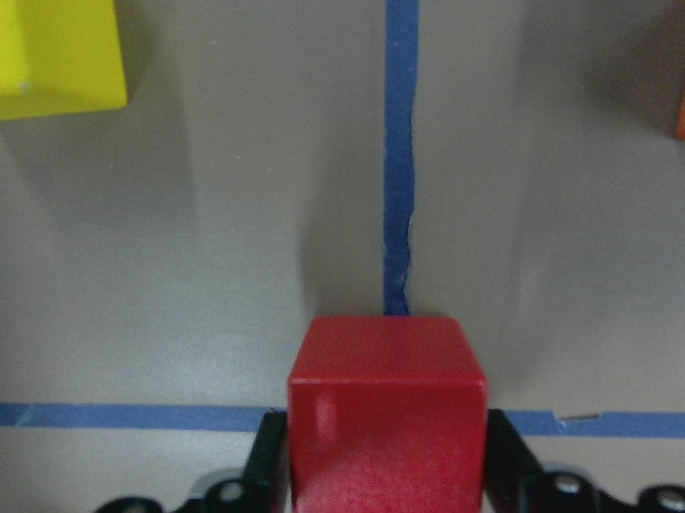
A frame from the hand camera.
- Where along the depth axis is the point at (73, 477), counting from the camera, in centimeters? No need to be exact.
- 19 cm
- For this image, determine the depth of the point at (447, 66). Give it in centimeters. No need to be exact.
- 15 cm
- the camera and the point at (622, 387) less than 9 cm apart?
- no
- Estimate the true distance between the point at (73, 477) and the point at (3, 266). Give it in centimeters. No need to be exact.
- 9 cm
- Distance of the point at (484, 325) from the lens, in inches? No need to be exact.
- 7 in
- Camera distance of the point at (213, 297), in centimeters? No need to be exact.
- 17 cm
